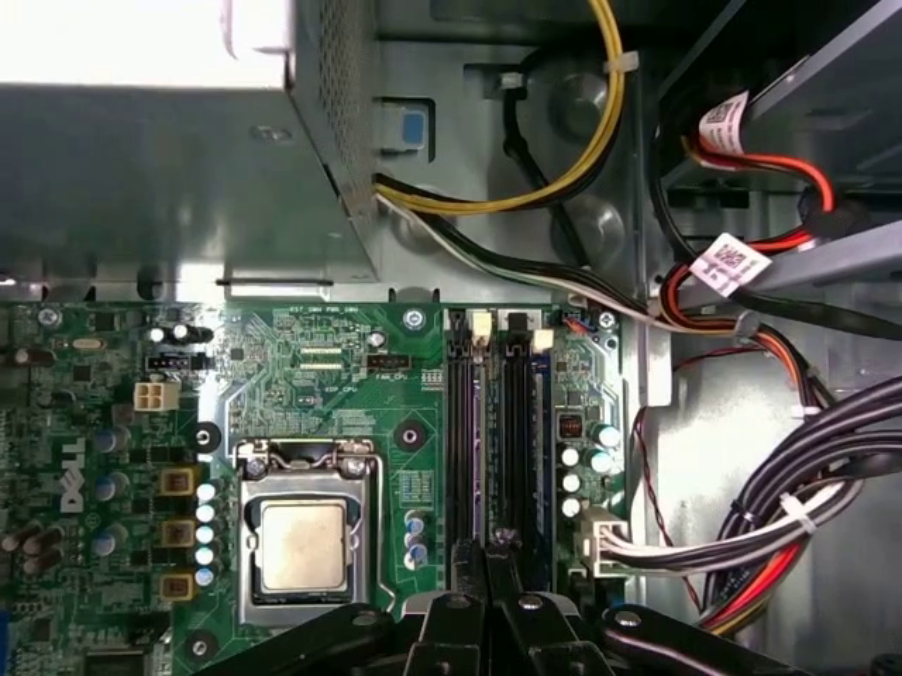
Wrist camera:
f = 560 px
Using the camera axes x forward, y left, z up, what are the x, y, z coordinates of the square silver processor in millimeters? (198, 52, -75)
